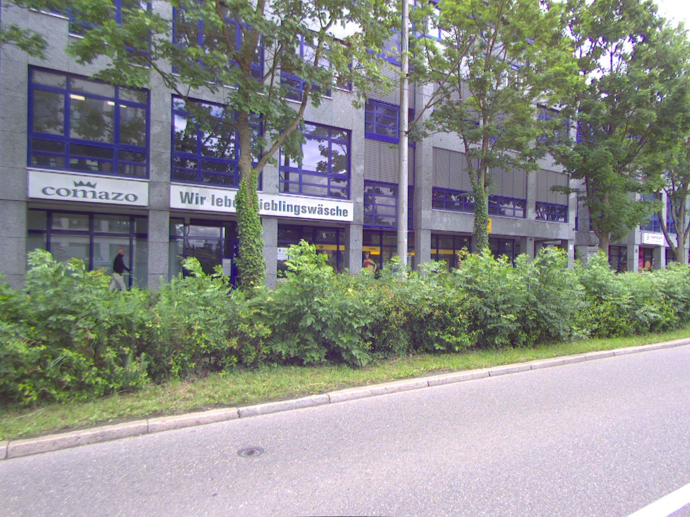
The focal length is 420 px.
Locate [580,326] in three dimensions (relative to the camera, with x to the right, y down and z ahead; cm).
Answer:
(420, 116, 755)

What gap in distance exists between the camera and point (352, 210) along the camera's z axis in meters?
17.4

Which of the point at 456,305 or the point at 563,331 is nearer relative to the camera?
the point at 456,305

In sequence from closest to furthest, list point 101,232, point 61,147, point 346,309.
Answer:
point 346,309
point 61,147
point 101,232

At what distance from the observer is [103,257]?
15359 millimetres

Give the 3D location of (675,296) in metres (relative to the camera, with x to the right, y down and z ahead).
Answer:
(8.34, 0.93, 10.67)

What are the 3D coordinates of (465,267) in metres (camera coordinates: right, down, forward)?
(2.23, 0.16, 7.80)

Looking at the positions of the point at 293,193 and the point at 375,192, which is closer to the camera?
the point at 293,193

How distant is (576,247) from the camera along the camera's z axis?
101 ft

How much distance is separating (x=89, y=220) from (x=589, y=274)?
15.6 meters

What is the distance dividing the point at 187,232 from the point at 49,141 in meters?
5.46

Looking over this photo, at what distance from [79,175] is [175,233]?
4.43 metres

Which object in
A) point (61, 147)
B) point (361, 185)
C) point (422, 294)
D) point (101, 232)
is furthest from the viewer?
point (361, 185)

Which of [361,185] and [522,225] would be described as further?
[522,225]

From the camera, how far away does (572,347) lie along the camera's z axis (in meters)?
7.69

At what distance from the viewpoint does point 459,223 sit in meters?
20.5

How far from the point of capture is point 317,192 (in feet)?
54.8

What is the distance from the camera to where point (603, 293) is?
9328 millimetres

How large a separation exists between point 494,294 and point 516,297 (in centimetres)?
56

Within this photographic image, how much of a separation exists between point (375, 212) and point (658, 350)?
1210 cm

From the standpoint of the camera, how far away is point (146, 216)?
44.2ft

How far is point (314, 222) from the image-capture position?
19501 mm

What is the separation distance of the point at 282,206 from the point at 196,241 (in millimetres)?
3992
